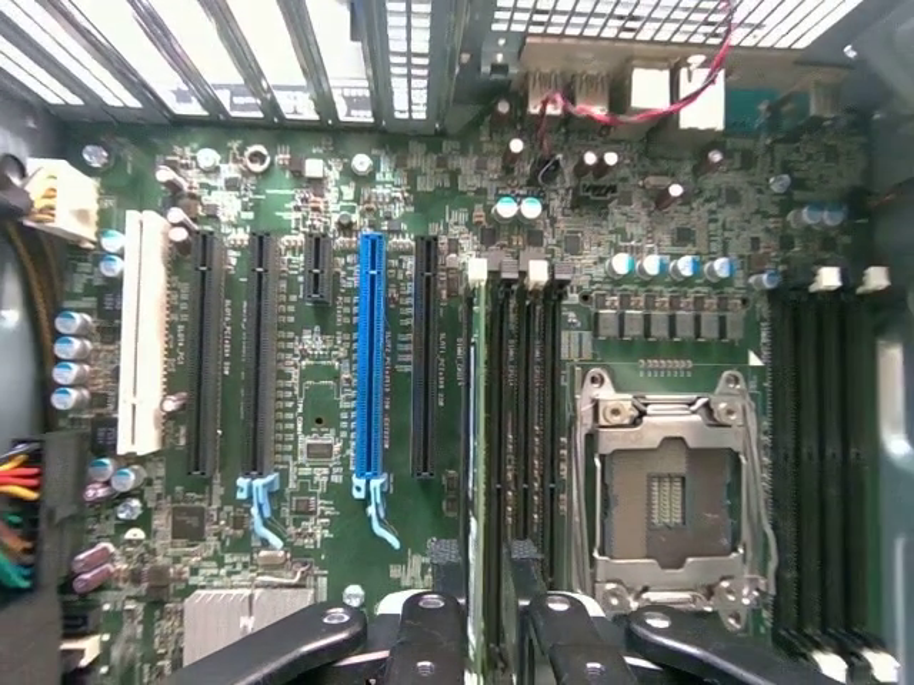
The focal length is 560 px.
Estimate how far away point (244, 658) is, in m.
0.083
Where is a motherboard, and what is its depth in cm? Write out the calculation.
Pixel: (363, 363)
Endpoints: (53, 403), (871, 378)
Size in the image = √((871 - 53)² + (403 - 378)²) = 818 px
Physical size ≈ 31.5 cm
Distance = focal length × physical size / size in the image = 560 × 31.5 / 818 = 21.6 cm
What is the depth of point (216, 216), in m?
0.213
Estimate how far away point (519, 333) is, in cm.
21.7
